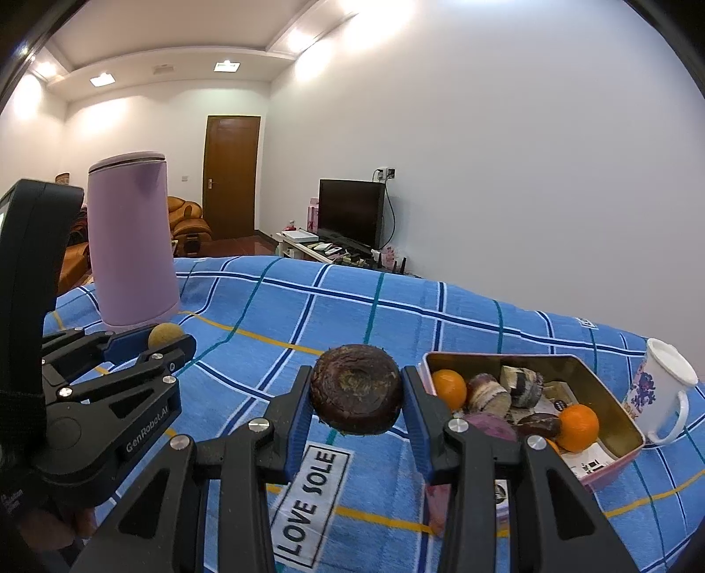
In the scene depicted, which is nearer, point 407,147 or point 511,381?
point 511,381

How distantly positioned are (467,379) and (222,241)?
4.426 metres

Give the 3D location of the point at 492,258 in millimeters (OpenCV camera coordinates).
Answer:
(695, -229, 1242)

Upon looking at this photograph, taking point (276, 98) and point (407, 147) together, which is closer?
point (407, 147)

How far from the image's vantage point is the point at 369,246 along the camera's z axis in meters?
1.808

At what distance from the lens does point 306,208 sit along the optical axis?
8.978ft

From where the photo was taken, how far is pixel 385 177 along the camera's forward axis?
1714 millimetres

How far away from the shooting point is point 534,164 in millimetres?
930

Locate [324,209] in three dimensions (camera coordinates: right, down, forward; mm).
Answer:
(-261, -791, 2169)

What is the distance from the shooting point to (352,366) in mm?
110

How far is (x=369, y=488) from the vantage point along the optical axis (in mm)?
151

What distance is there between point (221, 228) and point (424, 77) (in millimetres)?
3760

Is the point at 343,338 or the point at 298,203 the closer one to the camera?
the point at 343,338

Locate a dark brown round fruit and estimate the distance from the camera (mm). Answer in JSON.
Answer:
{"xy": [356, 389], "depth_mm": 104}

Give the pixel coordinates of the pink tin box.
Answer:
(617, 412)

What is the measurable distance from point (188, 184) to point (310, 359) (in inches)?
173.07

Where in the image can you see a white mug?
(661, 392)

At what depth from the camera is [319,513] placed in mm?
129

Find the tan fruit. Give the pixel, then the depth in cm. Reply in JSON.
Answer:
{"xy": [164, 335], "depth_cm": 14.8}

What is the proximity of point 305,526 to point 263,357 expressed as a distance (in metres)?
0.185

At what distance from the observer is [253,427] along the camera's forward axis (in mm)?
75
